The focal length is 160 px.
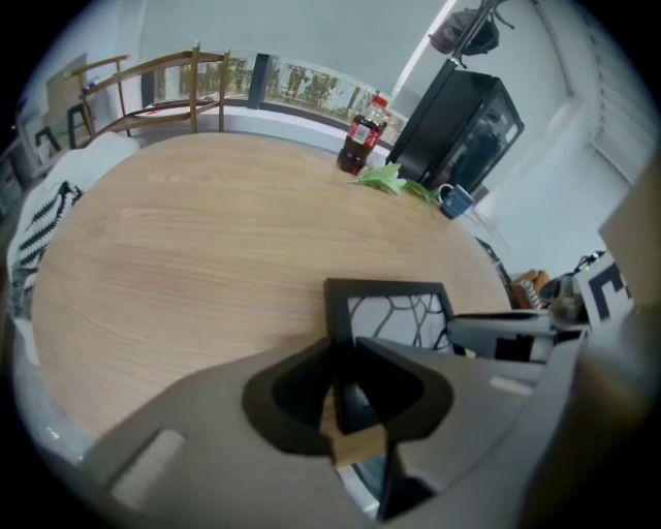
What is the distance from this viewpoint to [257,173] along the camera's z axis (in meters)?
0.19

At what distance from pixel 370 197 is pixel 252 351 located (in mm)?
271

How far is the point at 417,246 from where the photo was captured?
0.763 feet

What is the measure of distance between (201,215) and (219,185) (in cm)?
5.6

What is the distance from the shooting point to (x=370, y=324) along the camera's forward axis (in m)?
0.12

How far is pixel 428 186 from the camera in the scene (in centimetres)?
63.0

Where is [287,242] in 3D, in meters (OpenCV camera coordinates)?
(-0.048, -0.018, 0.146)

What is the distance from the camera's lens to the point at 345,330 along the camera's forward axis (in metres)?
0.11

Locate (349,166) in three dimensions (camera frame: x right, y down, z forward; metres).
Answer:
(0.024, -0.186, 0.282)

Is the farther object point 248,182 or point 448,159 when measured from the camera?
point 448,159

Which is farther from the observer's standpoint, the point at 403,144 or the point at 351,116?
the point at 351,116

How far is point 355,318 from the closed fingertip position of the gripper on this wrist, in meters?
0.01

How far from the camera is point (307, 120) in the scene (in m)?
0.78

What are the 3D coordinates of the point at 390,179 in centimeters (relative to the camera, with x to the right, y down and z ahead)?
(10.9, -16.6, 28.9)

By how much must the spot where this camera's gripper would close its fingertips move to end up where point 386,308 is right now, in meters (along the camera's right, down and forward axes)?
(0.034, -0.012, 0.018)

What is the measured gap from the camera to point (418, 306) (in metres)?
0.14

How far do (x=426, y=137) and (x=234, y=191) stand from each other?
2.450ft

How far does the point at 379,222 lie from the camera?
0.23 m

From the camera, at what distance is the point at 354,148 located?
0.823ft

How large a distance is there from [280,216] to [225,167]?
130 millimetres

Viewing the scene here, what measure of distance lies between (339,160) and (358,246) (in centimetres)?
21.4

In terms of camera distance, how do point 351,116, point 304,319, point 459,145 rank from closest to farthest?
point 304,319
point 459,145
point 351,116

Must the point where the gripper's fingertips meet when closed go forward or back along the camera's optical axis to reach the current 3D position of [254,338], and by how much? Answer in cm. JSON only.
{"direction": "back", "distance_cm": 1.8}

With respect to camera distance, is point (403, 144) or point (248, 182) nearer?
point (248, 182)

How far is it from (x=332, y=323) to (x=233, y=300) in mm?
74

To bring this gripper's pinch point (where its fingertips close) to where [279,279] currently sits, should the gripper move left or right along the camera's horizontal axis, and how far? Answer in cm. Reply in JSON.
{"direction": "left", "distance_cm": 5.6}

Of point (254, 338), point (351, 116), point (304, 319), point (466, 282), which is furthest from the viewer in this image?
point (351, 116)
